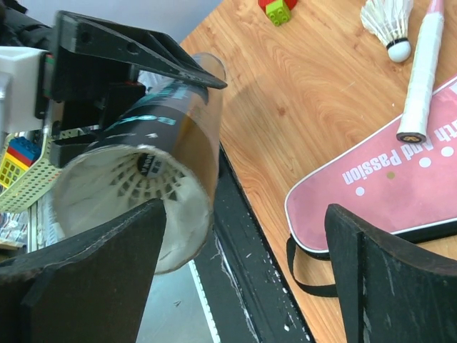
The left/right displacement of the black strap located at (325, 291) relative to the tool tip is 85 mm right.
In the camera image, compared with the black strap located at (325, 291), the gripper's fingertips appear higher.
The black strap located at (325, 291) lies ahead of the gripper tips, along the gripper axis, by 36 mm.
